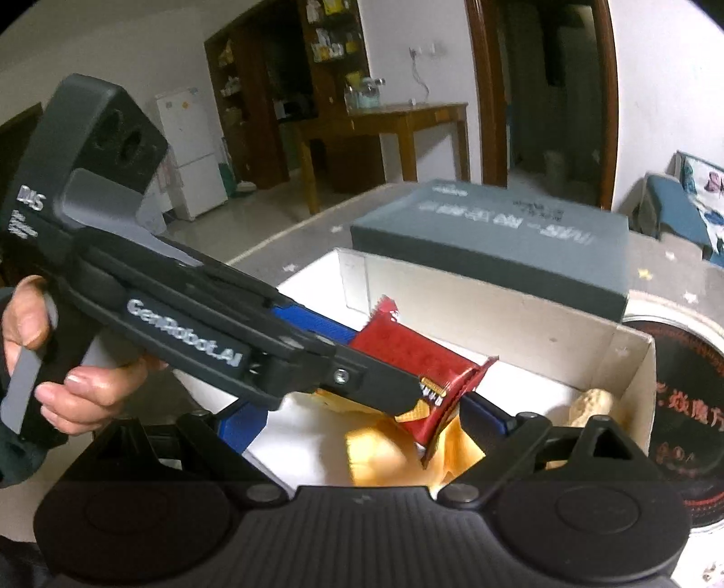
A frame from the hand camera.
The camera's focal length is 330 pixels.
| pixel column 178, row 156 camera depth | 280 cm |
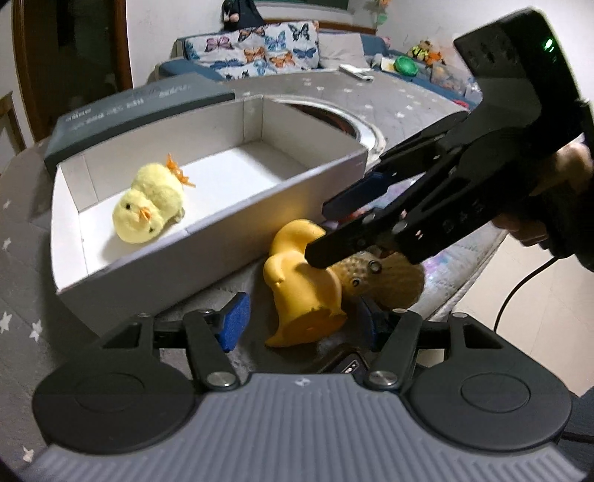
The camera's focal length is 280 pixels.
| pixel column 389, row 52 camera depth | 276 cm |
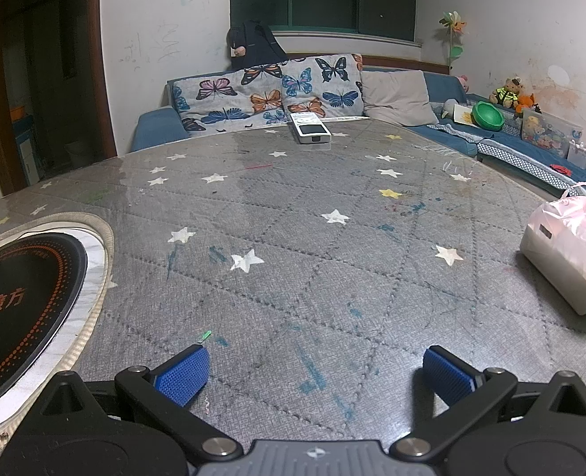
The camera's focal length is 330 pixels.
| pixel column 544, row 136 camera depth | 181 cm |
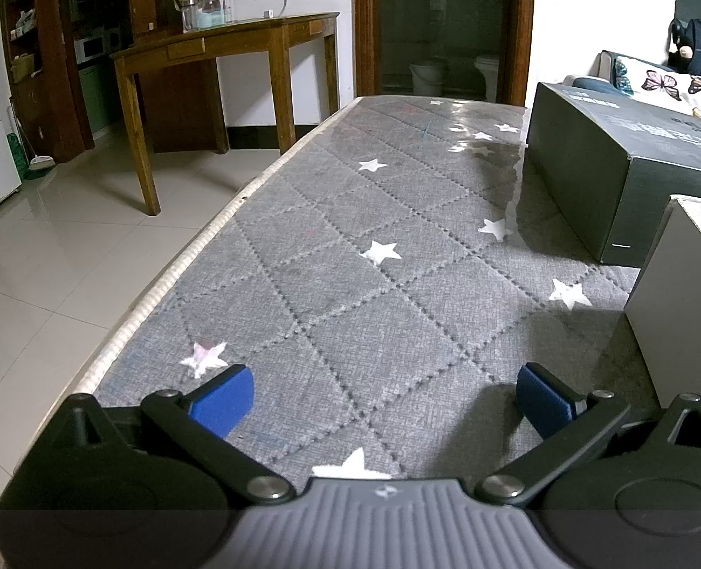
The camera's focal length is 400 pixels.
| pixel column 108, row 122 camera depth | 310 cm |
